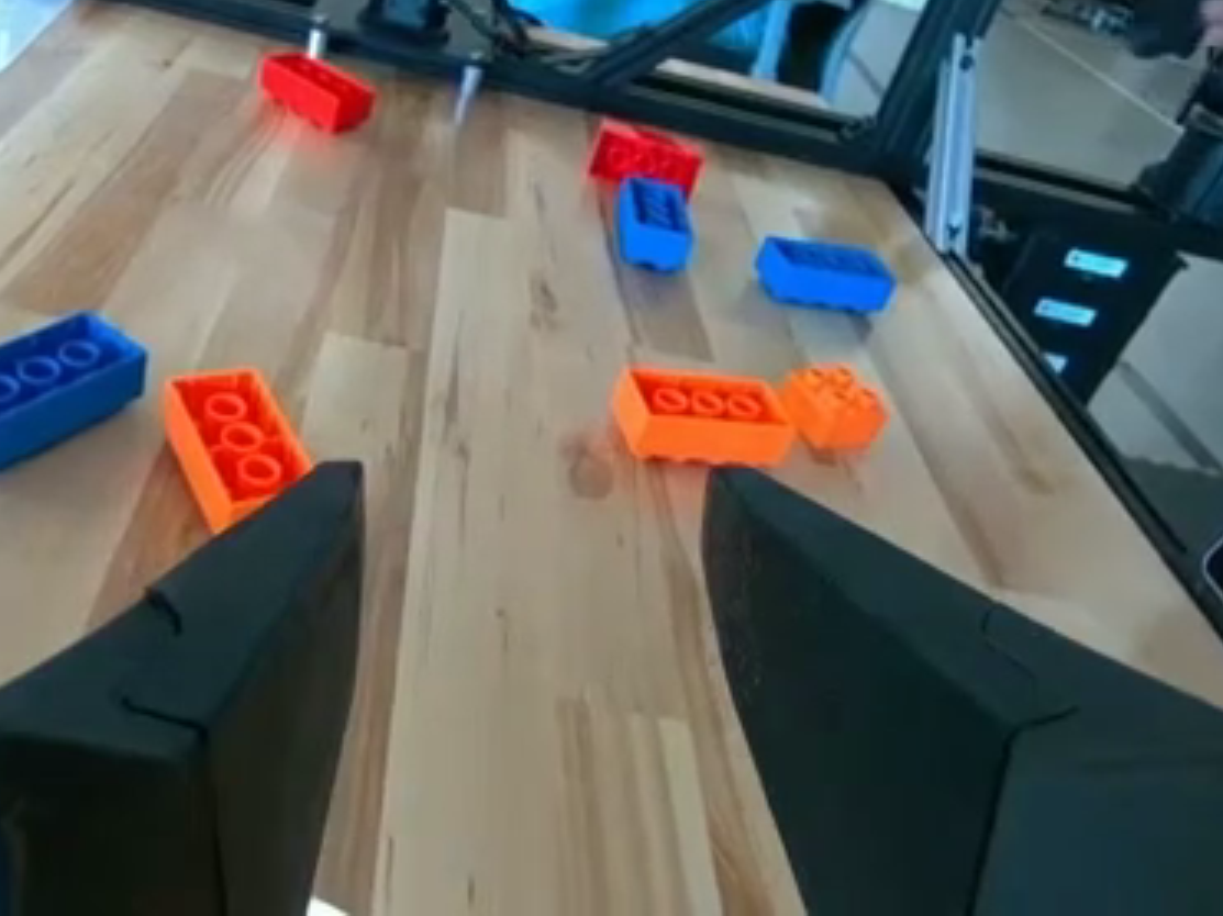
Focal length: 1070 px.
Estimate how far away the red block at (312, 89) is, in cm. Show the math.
Actual size: about 7.0 cm
Edges: (266, 67), (369, 118)
Size in the image = sqrt((369 - 266)^2 + (118 - 67)^2) = 115 px
Depth = focal length * actual size / size in the image = 1070 * 7.0 / 115 = 65.1 cm
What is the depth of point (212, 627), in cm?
6.9
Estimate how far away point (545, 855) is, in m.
0.269
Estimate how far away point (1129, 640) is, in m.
0.393
